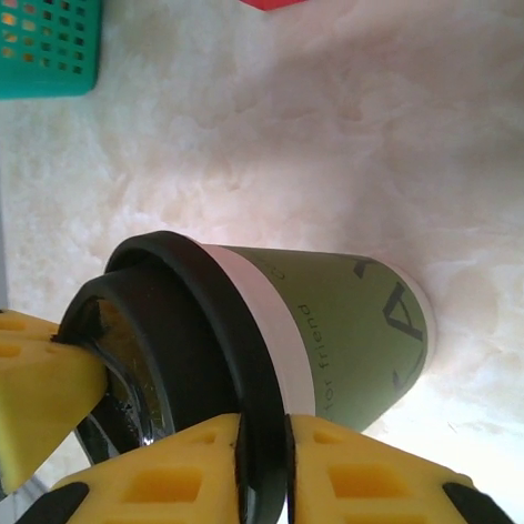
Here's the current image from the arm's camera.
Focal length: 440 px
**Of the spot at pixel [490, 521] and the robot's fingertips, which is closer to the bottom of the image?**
The spot at pixel [490, 521].

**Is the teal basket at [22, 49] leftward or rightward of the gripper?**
Left.

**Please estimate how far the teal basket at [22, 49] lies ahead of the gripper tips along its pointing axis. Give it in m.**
About 0.280 meters.

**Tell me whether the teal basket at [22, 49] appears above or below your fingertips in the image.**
Above.

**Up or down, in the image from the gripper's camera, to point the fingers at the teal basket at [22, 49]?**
Up.

